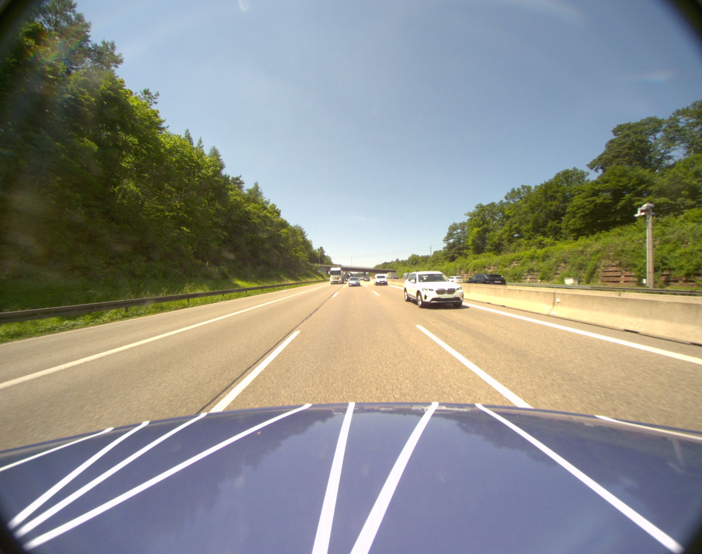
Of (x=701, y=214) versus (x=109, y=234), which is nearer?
(x=109, y=234)

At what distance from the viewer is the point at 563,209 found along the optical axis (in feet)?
190

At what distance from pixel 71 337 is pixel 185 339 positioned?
3.95 metres

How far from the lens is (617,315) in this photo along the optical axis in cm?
615

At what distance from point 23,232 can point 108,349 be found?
48.0 ft

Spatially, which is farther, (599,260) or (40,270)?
(599,260)

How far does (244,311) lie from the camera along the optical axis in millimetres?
12468

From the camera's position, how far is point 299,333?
741 cm

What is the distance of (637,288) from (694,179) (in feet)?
103

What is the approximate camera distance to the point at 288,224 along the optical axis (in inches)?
2946

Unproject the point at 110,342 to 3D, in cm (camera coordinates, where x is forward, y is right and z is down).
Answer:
(696, -683, 176)

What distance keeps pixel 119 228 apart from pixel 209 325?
17.7 meters

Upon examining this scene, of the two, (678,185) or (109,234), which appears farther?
(678,185)

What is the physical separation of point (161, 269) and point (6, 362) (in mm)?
15740

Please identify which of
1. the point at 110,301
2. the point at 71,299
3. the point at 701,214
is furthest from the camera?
the point at 701,214

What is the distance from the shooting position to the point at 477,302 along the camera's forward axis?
42.3 ft

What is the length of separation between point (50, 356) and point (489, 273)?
6054 cm

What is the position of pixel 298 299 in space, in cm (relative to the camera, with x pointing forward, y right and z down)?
(1862, -407, 148)

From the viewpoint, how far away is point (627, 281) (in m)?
26.7

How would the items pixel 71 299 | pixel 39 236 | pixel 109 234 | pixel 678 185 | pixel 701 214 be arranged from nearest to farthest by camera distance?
pixel 71 299, pixel 39 236, pixel 109 234, pixel 701 214, pixel 678 185

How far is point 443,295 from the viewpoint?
1200 centimetres

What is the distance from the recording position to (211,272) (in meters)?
25.0

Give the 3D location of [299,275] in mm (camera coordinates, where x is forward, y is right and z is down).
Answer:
(64215, -13845, -1110)
